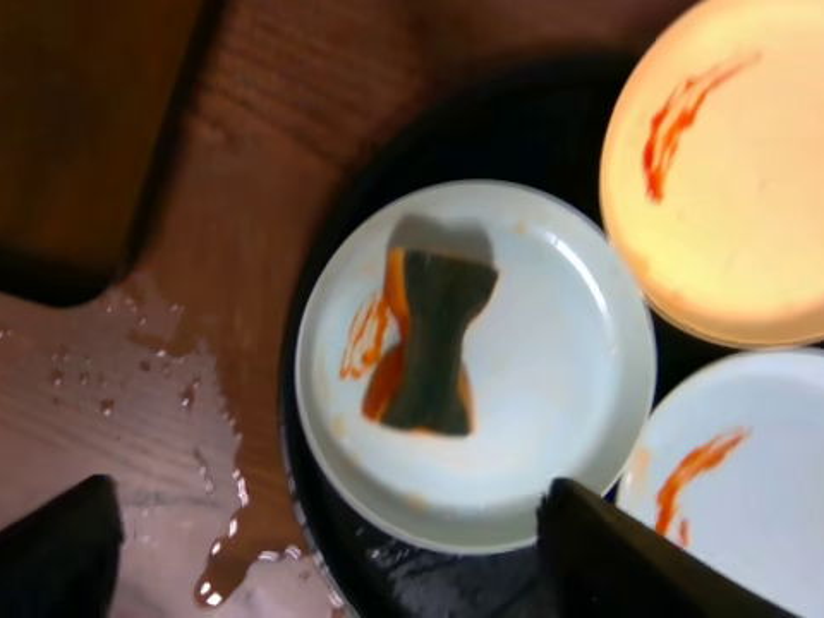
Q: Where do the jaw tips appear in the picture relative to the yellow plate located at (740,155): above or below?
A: below
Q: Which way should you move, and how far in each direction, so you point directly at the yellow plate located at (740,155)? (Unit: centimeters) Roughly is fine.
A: 22 to the right, 2 up
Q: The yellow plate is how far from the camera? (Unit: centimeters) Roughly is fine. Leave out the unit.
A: 29
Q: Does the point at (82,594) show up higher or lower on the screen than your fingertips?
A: lower
